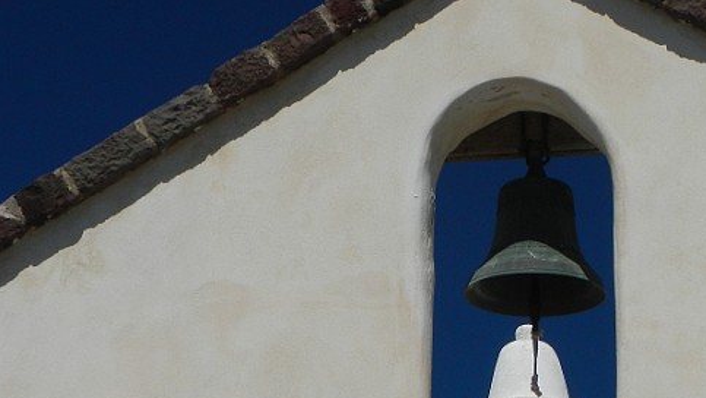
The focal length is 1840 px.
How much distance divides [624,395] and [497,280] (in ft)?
5.32

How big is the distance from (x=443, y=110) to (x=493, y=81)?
0.73ft

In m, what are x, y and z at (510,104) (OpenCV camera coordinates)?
(0.62, -0.37, 7.27)

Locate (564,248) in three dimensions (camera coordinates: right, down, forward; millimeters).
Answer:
(908, 209, 7871)

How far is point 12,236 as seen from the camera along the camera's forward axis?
715 centimetres

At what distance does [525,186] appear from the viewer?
8018 millimetres

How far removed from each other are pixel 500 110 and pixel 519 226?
2.54 feet

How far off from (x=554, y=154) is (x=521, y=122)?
226mm

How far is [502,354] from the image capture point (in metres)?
8.23

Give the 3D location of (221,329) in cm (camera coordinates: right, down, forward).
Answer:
(-49, 49, 691)

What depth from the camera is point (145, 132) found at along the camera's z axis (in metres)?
7.15

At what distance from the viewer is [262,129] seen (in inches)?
283

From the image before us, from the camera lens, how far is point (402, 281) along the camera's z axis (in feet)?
22.5

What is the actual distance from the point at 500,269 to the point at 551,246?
0.83 feet

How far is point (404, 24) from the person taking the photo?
7.25 m

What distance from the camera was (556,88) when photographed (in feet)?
23.0

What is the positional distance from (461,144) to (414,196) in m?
1.49

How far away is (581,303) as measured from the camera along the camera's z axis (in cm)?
804
